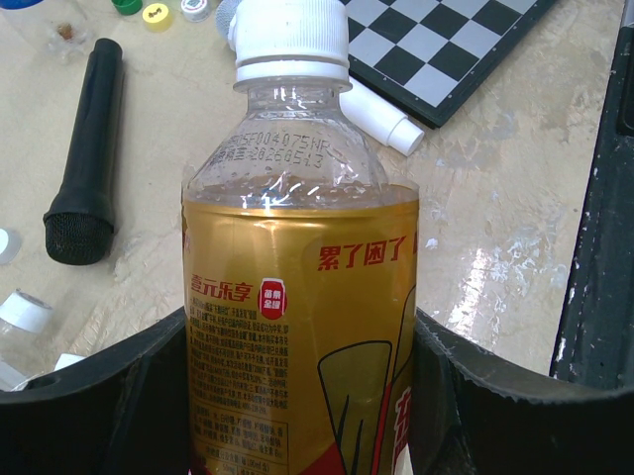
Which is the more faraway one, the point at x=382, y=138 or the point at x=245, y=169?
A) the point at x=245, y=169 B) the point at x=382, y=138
B) the point at x=382, y=138
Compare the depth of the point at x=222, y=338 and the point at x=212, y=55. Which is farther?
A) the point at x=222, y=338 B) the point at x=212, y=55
B) the point at x=212, y=55
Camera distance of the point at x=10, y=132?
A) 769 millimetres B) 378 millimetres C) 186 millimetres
B) 378 millimetres
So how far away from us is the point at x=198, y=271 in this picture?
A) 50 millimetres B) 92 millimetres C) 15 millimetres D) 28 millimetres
B) 92 millimetres
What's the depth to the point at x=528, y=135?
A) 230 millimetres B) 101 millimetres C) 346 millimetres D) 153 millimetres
C) 346 millimetres
